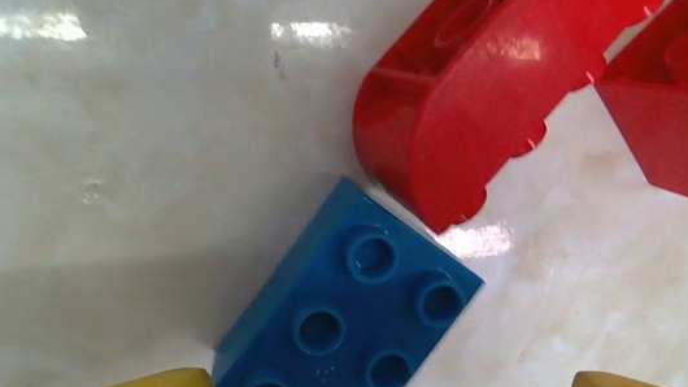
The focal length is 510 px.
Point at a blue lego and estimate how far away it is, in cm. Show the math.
Position in the image: (348, 340)
Edges: (268, 280), (406, 382)
Size in pixels = √((406 - 268)² + (382 - 280)²) = 172 px
Real size ≈ 3.5 cm
Distance = focal length · real size / size in pixels = 510 · 3.5 / 172 = 10.4 cm
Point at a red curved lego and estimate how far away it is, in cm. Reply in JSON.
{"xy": [497, 61], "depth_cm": 7.8}
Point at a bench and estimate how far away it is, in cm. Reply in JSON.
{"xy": [134, 152], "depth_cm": 9.3}
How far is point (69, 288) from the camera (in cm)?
9.6
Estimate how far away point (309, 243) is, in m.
0.101
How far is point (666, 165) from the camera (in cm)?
12.4
